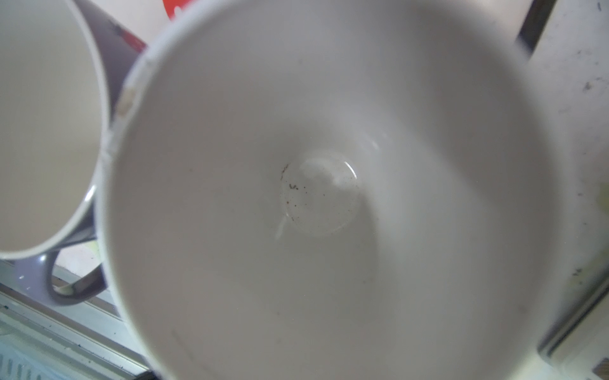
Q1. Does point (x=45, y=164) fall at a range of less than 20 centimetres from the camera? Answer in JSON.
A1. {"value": true}

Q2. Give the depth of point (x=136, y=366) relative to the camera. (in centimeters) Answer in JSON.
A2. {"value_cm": 18.0}

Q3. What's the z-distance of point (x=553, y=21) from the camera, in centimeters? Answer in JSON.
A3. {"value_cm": 11.6}

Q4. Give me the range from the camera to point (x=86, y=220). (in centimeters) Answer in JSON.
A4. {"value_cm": 6.6}

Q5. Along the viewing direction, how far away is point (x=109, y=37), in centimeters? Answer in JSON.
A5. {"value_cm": 6.4}

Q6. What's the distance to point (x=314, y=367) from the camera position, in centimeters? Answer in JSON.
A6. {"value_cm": 6.3}

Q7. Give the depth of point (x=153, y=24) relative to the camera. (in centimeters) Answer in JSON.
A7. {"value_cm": 14.2}

